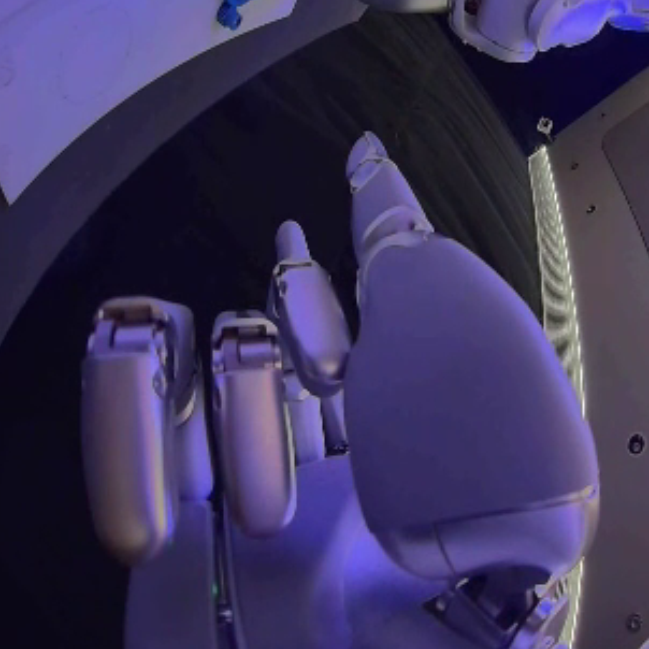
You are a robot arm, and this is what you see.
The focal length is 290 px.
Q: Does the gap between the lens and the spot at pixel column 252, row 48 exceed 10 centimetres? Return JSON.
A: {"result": true}
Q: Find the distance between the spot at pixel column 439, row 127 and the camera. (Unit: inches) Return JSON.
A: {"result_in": 51.1}
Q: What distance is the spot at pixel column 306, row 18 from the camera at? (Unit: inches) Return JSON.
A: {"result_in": 15.3}
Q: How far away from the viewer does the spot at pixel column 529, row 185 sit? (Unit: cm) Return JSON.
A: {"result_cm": 210.8}
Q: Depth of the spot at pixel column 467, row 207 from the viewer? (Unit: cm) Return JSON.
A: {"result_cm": 125.9}
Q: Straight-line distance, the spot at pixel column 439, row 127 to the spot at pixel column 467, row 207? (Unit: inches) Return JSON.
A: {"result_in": 15.4}
